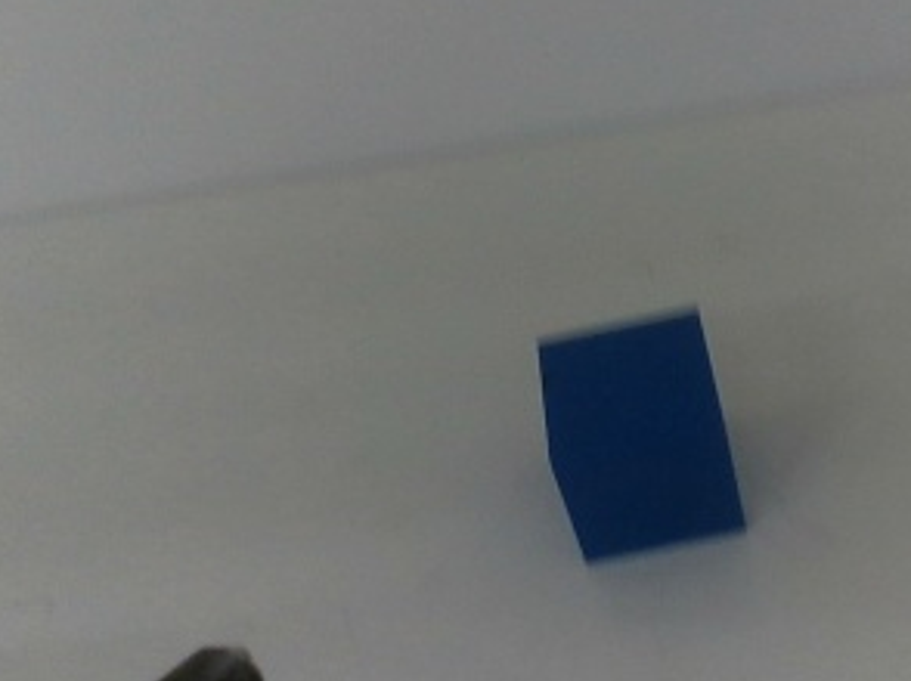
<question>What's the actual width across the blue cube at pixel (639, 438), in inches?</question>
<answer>It measures about 1.9in.</answer>
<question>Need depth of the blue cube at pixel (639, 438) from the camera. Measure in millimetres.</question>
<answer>Somewhere near 383mm.</answer>
